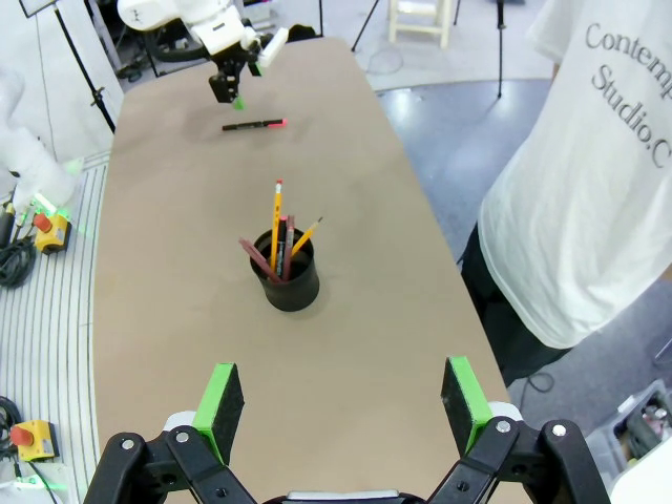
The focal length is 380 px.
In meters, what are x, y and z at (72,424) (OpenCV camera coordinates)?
(-0.525, 0.324, 0.582)

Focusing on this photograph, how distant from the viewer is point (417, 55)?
7.910 feet

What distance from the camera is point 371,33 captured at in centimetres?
256.7

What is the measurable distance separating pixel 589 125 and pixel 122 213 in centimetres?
78.0

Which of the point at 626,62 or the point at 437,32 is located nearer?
the point at 626,62

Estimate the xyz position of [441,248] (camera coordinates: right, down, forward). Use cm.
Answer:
(16.5, -2.2, 58.4)

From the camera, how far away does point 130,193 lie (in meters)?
0.67

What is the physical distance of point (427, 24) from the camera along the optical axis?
2566 millimetres

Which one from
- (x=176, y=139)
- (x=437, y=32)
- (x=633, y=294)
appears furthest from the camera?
(x=437, y=32)

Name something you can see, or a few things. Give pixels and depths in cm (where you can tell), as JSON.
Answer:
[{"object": "yellow pencil", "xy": [276, 216]}, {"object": "holder", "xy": [286, 287], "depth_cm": 47.7}]

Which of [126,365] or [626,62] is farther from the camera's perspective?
[126,365]

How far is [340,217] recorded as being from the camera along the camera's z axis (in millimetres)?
620

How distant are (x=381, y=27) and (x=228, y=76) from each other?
256.9cm

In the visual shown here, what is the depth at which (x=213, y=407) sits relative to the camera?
0.11m

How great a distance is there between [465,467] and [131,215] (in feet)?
2.34

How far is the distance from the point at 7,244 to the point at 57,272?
0.25 meters

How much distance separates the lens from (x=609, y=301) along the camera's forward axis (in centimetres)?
47.3

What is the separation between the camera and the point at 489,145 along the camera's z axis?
196.8cm
